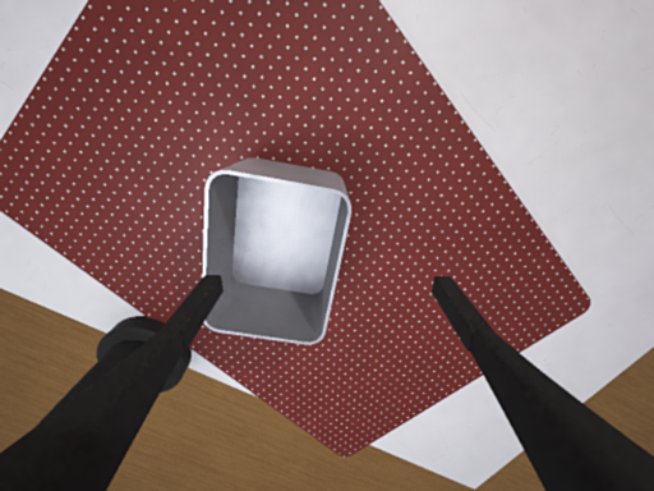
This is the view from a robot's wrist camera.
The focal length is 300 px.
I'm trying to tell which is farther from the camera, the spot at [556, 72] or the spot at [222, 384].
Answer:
the spot at [222, 384]
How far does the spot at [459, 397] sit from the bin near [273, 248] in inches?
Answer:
11.3 inches
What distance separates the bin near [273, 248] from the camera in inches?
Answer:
11.2 inches
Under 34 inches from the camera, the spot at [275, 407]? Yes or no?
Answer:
yes
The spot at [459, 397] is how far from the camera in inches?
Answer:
14.3 inches
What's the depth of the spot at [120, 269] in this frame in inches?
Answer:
11.6 inches
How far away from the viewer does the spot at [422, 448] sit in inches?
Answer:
15.7 inches
